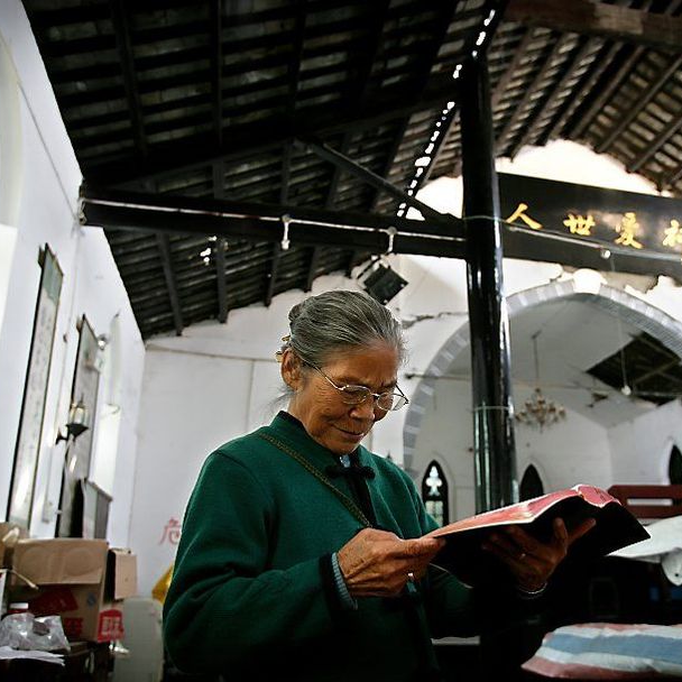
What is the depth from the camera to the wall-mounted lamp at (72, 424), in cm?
519.9
